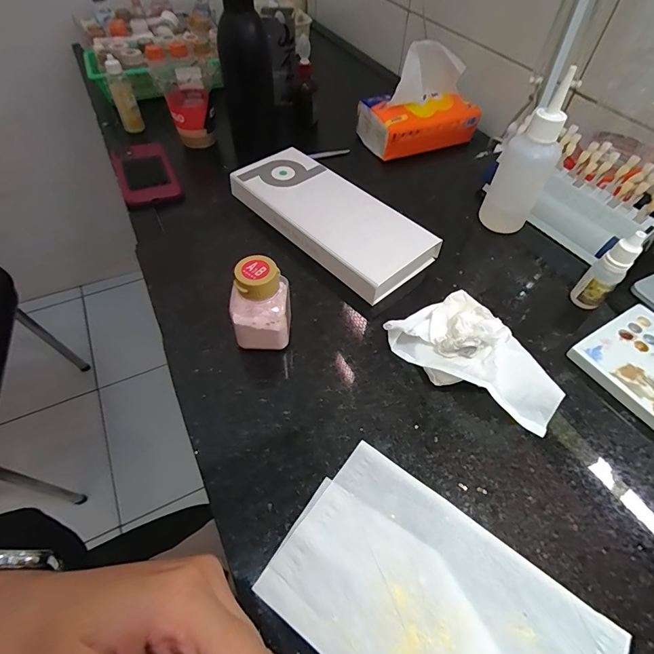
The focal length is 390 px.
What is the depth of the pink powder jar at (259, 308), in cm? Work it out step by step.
Opposite edges: (260, 255), (259, 350)
Physical span: about 7.1 cm
Apparent span = sqrt((260 - 259)^2 + (350 - 255)^2) = 95 px
Distance = focal length * physical span / apparent span = 390 * 7.1 / 95 = 29.1 cm
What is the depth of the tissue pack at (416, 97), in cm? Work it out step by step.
Opposite edges: (357, 110), (480, 110)
Physical span: about 19.4 cm
Apparent span = 480 - 357 = 123 px
Distance = focal length * physical span / apparent span = 390 * 19.4 / 123 = 61.5 cm
